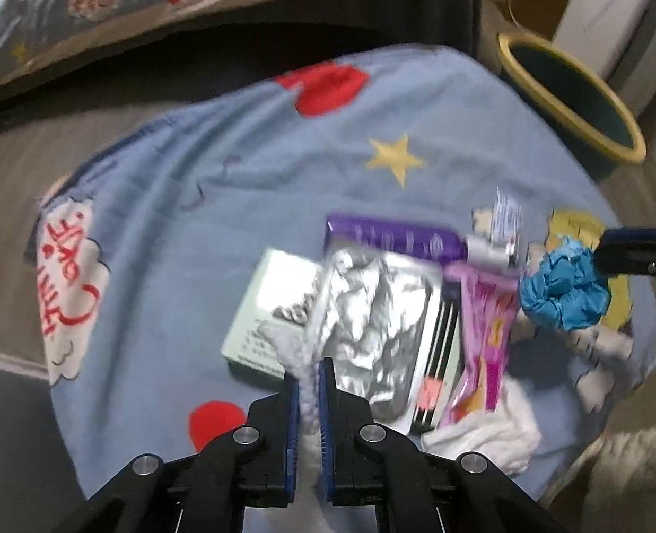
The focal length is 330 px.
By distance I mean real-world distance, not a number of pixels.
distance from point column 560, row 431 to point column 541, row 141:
27.7 centimetres.
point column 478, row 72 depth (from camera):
31.1 centimetres.
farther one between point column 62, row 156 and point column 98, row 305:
Point column 62, row 156.
